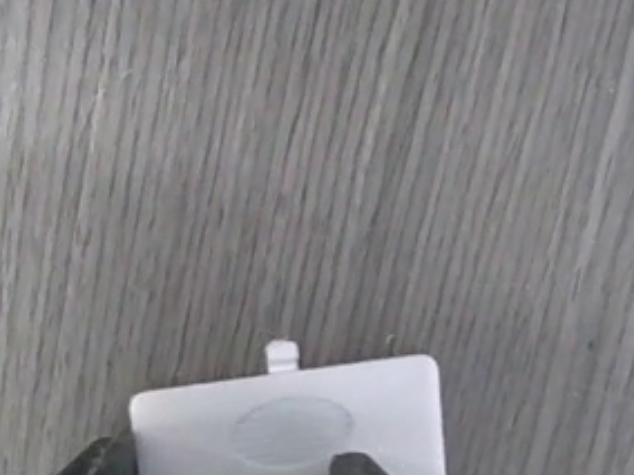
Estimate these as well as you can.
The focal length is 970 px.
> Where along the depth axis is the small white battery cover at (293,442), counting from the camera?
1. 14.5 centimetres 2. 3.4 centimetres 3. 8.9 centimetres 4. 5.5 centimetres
1
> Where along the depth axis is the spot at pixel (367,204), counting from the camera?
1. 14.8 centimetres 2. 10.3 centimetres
1
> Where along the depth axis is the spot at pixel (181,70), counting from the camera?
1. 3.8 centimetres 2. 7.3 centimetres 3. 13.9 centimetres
3
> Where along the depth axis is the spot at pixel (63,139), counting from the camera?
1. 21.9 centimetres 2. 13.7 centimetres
2
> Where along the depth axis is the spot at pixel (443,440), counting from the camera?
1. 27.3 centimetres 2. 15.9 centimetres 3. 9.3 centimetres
2
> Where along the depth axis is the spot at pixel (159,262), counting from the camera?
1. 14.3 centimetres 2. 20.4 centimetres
1
